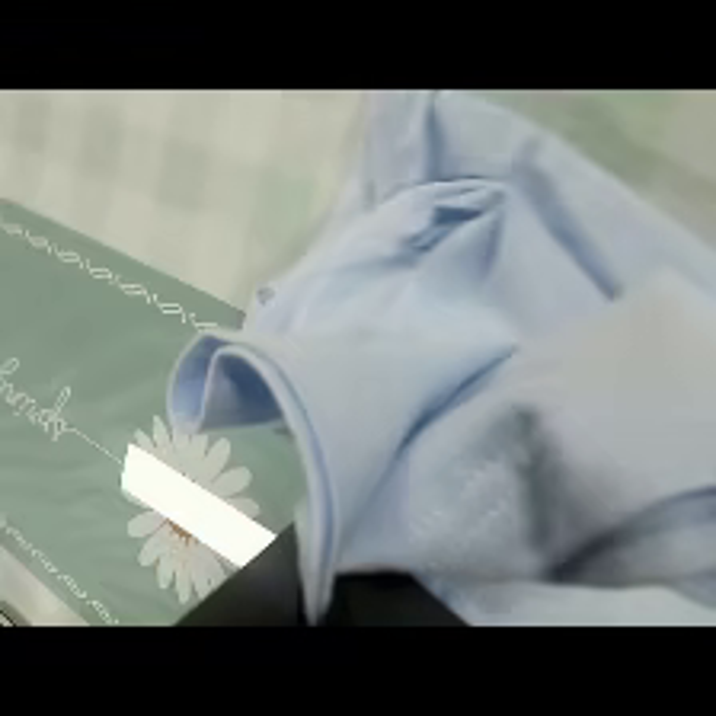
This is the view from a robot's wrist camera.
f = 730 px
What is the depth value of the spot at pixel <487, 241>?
Depth: 300 millimetres.
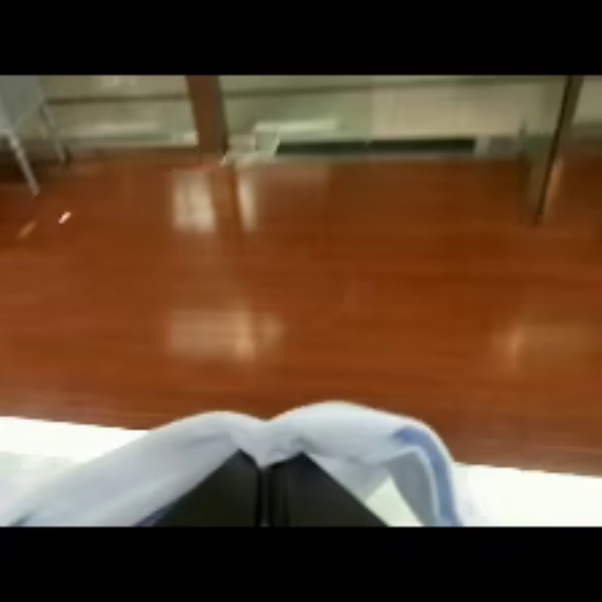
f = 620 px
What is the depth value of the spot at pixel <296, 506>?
Depth: 145 millimetres.
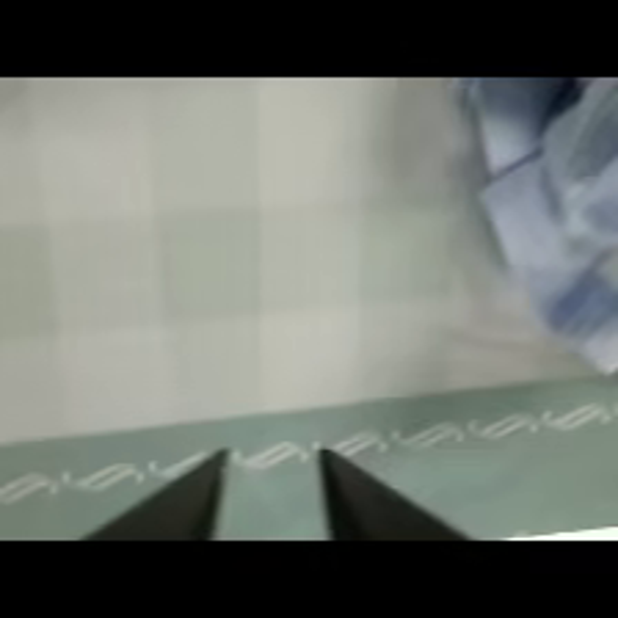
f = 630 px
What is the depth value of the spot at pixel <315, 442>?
Depth: 290 millimetres.
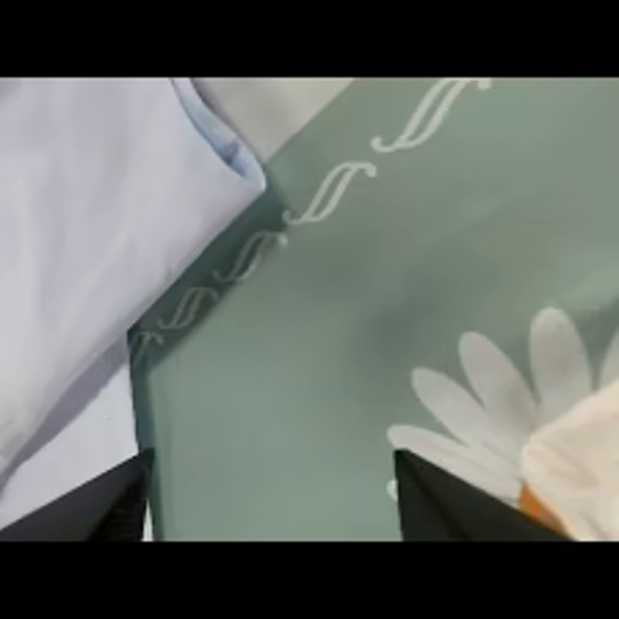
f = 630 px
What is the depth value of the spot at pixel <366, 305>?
Depth: 197 millimetres.
